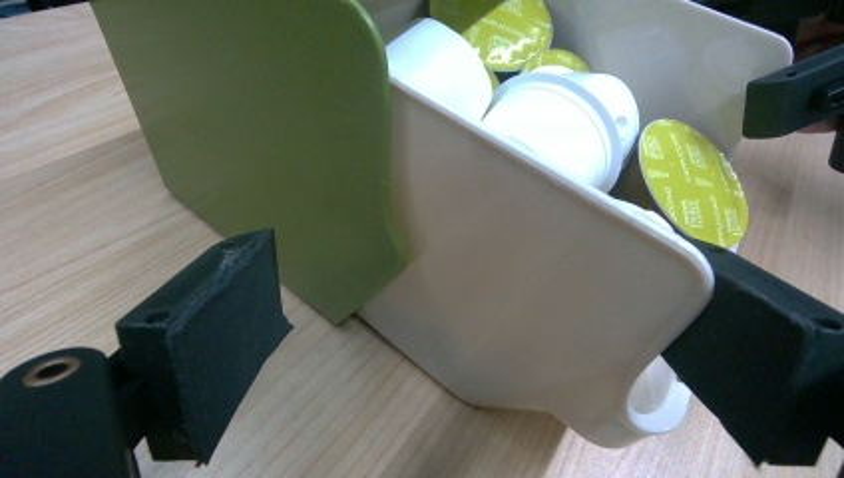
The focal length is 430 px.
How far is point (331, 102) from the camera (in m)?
0.103
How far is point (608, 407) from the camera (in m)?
0.095
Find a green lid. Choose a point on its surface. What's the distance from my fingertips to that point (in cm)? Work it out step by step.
Where the fingertips would meet: pixel (458, 268), depth: about 11.4 cm
Green lid: pixel (693, 184), depth: about 16.3 cm
Ahead = object depth - fingertip depth = 16.3 - 11.4 = 4.9 cm
Right of the fingertips: about 9.4 cm
Down from the fingertips: about -2.8 cm
Total distance = sqrt(ahead^2 + right^2 + down^2) = sqrt(4.9^2 + 9.4^2 + (-2.8)^2) = 11.0 cm
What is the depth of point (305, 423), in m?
0.154
